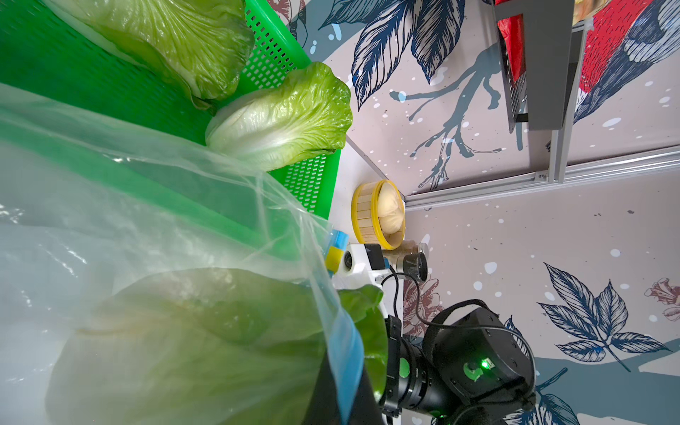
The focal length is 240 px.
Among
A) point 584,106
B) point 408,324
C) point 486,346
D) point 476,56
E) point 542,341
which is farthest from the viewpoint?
point 408,324

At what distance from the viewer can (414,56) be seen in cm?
45.7

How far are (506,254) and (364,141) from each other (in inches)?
19.71

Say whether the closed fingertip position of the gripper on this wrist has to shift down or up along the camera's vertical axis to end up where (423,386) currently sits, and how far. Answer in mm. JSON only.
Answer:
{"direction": "down", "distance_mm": 111}

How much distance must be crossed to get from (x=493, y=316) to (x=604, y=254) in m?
0.561

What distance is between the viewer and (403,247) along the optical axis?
599 millimetres

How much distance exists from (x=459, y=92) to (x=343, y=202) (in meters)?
0.336

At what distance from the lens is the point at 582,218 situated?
1.968 ft

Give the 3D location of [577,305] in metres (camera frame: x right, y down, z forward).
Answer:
(0.557, 0.212, 0.553)

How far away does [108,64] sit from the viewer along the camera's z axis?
24.1 centimetres

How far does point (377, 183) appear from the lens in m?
0.563

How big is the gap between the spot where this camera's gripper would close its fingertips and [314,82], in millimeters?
262

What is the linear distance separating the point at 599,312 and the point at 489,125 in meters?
0.462

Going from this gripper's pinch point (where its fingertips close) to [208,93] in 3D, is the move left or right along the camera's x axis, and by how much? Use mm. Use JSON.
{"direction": "left", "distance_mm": 133}

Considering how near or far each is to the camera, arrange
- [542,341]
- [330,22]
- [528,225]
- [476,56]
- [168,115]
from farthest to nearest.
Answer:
[528,225]
[542,341]
[476,56]
[330,22]
[168,115]

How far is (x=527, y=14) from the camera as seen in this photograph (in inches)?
8.66

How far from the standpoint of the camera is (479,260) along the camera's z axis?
27.93 inches

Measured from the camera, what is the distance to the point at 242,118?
0.272 meters

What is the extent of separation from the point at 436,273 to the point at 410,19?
0.651m

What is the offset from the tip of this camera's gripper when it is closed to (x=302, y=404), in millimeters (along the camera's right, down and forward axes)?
(-18, 41, 23)

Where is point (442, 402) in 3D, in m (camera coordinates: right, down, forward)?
(0.101, 0.178, 0.232)

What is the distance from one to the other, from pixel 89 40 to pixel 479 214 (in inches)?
34.65

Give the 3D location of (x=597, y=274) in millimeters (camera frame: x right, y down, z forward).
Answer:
(601, 145, 551)

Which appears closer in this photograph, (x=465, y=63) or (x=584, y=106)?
(x=465, y=63)

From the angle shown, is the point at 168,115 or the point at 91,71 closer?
the point at 91,71

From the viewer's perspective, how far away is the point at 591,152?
0.601 m

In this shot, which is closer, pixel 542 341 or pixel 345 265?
pixel 345 265
